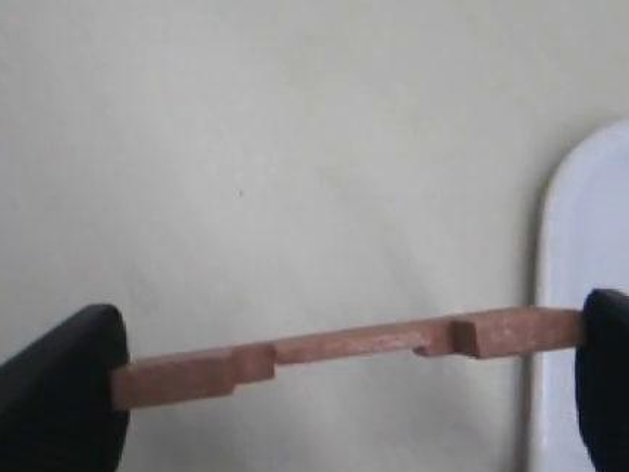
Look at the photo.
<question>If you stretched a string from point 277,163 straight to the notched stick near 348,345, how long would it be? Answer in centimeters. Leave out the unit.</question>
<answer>8.6</answer>
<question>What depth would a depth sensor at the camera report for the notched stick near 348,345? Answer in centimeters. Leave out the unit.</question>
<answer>11.2</answer>
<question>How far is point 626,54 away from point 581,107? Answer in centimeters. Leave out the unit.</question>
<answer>2.3</answer>
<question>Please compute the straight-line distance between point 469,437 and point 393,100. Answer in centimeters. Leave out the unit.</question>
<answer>9.0</answer>
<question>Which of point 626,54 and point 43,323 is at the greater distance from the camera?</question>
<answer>point 626,54</answer>
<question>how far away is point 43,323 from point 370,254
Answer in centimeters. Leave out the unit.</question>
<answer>8.2</answer>
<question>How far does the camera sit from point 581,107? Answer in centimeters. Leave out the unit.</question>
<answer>20.3</answer>
